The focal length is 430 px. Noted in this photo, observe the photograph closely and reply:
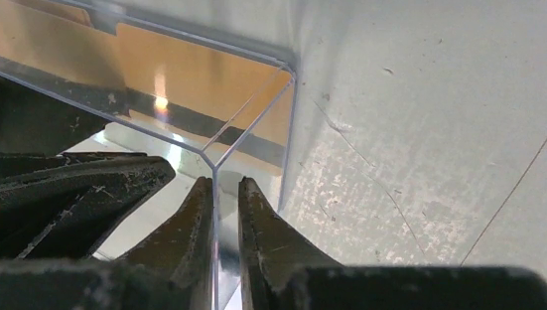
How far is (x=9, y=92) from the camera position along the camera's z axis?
17.5 cm

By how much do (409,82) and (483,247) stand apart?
0.07 metres

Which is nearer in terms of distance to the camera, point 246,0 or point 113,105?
point 246,0

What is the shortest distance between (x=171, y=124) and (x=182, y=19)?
0.06m

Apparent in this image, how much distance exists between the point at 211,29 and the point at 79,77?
9.7 centimetres

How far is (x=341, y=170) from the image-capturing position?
185 mm

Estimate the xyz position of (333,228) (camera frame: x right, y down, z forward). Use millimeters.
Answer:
(27, 34, 208)

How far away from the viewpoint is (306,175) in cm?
19.6

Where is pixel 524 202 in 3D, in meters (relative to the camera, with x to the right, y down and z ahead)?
(0.086, 0.016, 0.157)

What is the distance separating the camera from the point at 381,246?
0.20 m

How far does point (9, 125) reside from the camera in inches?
7.24

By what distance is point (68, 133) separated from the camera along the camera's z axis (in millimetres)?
204

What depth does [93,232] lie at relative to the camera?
0.17 meters

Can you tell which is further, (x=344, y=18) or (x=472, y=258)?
(x=472, y=258)

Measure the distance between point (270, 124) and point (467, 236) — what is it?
0.09 metres

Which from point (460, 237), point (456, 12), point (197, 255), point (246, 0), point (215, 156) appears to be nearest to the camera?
point (197, 255)

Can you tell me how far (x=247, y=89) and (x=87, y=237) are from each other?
0.290 feet

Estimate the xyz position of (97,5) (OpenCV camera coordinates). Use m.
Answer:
(-0.083, -0.070, 0.190)

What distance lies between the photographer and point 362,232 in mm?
201

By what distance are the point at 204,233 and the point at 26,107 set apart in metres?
0.14

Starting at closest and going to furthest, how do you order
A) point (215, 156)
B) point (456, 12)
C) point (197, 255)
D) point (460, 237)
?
point (197, 255), point (456, 12), point (460, 237), point (215, 156)

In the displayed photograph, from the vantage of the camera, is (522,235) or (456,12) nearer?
(456,12)

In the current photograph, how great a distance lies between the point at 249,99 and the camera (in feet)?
0.59
